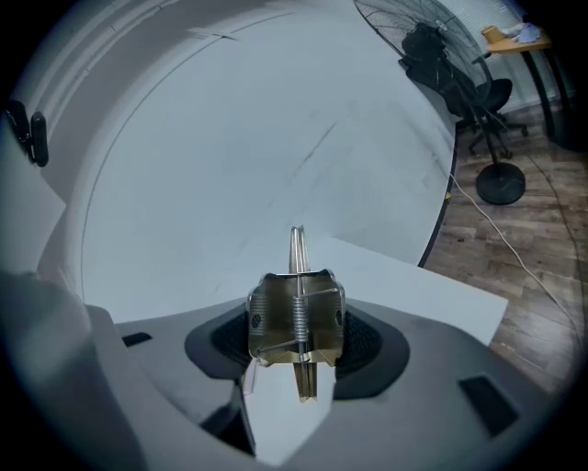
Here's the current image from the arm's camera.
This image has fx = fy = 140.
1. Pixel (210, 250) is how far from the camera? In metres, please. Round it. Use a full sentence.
Relative to the camera, pixel (210, 250) sits at a depth of 0.54m.
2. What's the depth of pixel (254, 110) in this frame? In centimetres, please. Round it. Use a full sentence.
From where the picture was taken, pixel (254, 110) is about 50cm away.
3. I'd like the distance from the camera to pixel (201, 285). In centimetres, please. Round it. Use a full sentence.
In this image, the depth of pixel (201, 285) is roughly 54cm.
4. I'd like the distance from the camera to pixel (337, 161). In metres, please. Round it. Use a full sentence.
Pixel (337, 161) appears at a camera distance of 0.60m.
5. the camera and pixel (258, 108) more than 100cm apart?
No
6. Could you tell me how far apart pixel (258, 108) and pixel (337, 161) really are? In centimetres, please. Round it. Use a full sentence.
The distance from pixel (258, 108) to pixel (337, 161) is 45cm.
